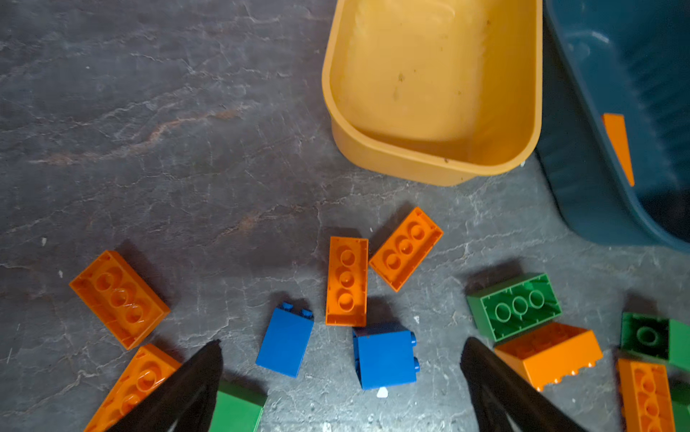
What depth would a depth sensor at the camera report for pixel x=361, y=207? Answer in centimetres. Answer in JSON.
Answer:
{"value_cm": 22}
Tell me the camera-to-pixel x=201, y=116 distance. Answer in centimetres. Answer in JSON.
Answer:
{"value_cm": 23}
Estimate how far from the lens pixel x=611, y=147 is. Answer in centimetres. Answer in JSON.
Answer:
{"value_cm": 18}
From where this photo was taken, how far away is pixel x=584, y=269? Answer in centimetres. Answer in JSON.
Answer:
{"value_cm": 23}
